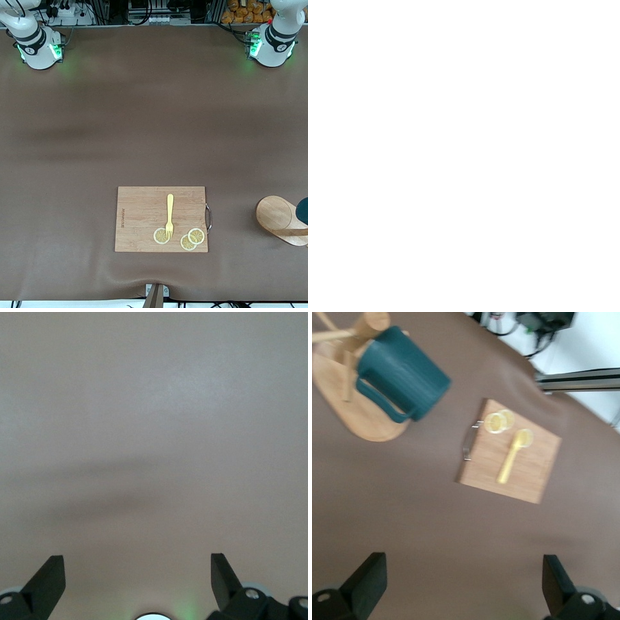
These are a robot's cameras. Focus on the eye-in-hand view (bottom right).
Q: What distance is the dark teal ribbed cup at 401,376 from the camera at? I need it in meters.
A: 0.321 meters
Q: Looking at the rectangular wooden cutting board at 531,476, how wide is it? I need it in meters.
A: 0.237 meters
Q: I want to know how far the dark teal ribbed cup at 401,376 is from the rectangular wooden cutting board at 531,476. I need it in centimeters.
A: 61.4 centimeters
